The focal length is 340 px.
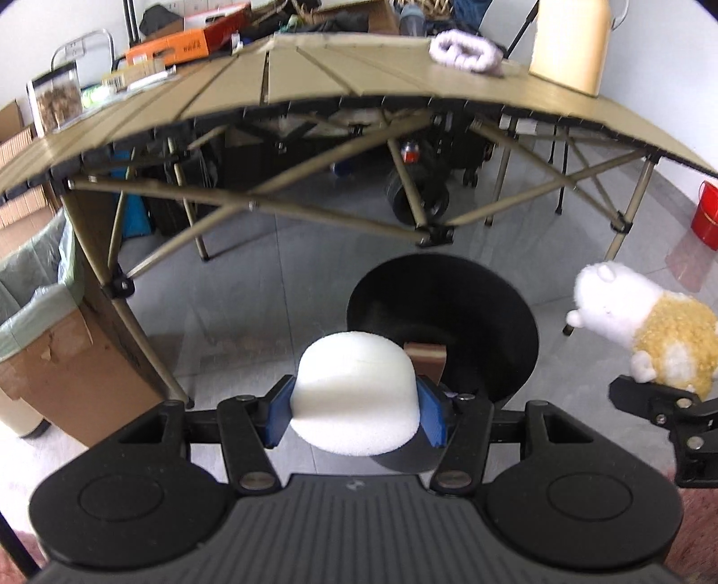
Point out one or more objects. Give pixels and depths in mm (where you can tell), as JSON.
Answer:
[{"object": "lined cardboard box", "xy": [41, 342]}, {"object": "desk", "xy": [359, 77], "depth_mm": 237}, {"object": "black bin", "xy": [471, 315], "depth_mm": 464}]

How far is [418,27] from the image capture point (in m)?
0.655

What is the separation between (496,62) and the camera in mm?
316

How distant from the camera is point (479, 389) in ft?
1.578

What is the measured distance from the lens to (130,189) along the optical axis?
24.8cm

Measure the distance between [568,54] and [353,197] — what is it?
2.553ft

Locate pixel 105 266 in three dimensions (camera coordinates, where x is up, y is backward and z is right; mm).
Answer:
(40, -311, -296)

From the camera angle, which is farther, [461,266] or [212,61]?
[212,61]

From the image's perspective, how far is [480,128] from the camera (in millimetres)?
284

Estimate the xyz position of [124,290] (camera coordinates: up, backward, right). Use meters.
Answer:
(0.011, -0.332, -0.279)

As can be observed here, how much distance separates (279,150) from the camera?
0.752 m

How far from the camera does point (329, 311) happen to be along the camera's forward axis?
71.6 centimetres

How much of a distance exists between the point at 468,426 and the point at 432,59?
517 millimetres

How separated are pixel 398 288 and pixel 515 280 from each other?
487 mm

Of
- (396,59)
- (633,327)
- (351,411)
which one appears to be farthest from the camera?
(396,59)

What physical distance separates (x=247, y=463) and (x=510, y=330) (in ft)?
1.301

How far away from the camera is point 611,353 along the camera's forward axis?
63.2cm

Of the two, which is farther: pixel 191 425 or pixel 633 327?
pixel 633 327
